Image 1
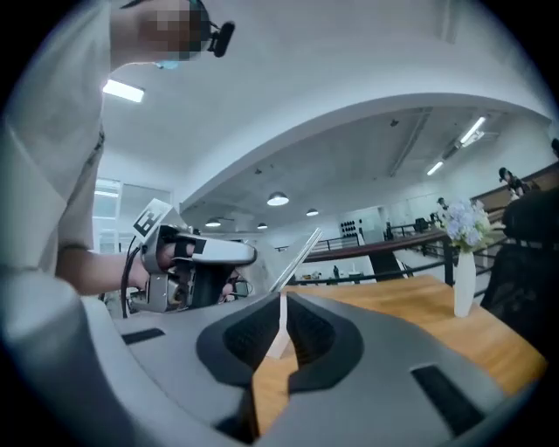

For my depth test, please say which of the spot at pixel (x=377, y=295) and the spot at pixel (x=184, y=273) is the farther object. spot at pixel (x=377, y=295)
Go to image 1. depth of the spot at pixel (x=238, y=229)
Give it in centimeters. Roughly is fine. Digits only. 587
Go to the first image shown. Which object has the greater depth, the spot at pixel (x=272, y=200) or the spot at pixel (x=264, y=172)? spot at pixel (x=264, y=172)
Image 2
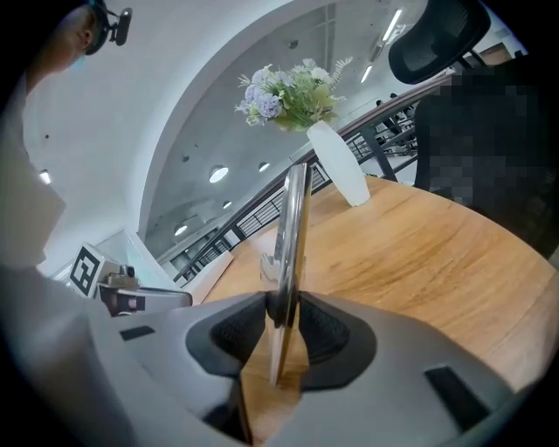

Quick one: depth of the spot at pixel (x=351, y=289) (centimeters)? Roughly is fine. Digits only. 14
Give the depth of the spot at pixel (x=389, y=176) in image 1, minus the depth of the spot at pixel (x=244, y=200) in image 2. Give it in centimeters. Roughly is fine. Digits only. -240
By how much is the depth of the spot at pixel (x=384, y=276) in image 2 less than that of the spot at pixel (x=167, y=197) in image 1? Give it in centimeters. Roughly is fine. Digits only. 195
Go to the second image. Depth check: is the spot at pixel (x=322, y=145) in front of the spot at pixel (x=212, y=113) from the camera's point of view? yes
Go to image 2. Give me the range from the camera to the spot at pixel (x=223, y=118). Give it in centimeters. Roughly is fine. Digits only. 264
